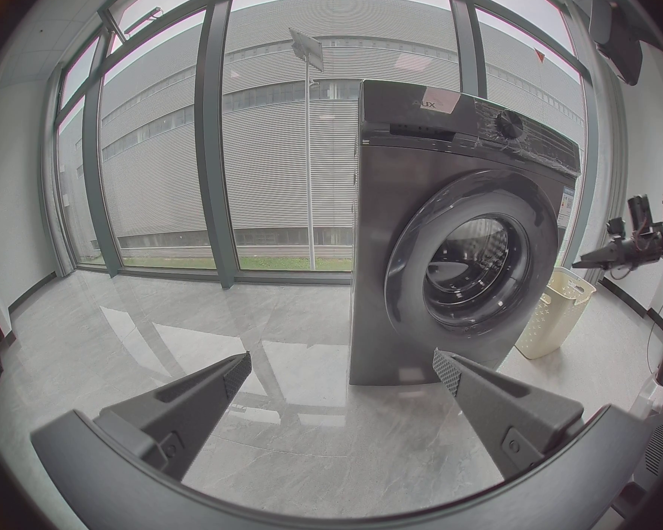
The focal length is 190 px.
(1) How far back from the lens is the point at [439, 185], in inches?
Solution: ~12.1in
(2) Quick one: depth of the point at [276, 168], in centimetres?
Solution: ~100.5cm
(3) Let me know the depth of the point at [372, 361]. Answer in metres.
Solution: ~0.530m
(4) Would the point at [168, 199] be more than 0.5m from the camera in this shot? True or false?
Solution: true
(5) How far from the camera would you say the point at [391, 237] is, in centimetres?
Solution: ~36.2cm
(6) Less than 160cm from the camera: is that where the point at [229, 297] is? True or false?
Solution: true
